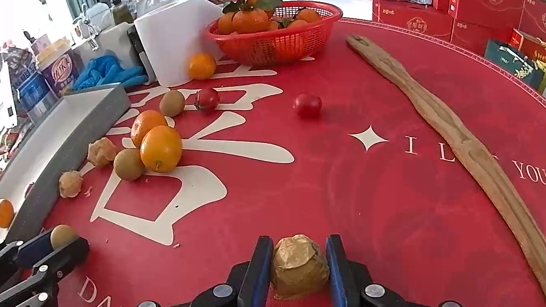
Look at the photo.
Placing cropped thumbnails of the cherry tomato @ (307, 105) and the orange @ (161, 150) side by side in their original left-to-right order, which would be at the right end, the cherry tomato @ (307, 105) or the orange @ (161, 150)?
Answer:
the cherry tomato
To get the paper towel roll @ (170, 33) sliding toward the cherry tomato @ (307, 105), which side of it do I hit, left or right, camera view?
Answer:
left
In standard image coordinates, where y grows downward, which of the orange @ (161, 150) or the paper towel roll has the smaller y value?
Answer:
the paper towel roll
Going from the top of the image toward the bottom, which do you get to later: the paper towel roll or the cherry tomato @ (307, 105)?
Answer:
the cherry tomato
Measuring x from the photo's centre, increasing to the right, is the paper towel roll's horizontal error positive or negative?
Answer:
negative
